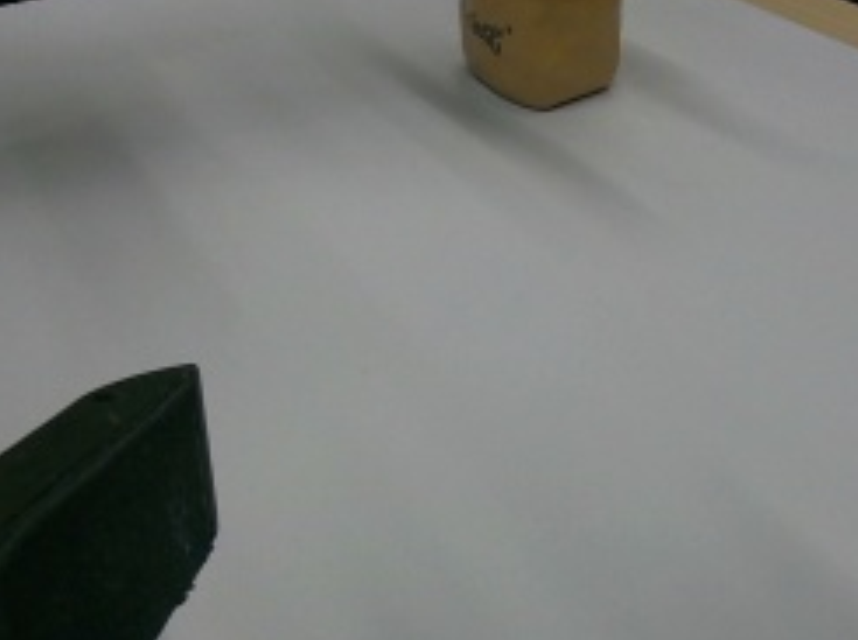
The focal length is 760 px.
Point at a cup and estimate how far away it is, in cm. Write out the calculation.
Position in the image: (544, 12)
Opposite edges: (460, 19), (621, 19)
Size in pixels = 621 - 460 = 161 px
Physical size ~ 7.6 cm
Distance = focal length * physical size / size in pixels = 760 * 7.6 / 161 = 35.9 cm
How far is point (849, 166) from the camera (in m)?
0.331
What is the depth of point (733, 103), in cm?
37.3
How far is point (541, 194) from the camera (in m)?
0.320
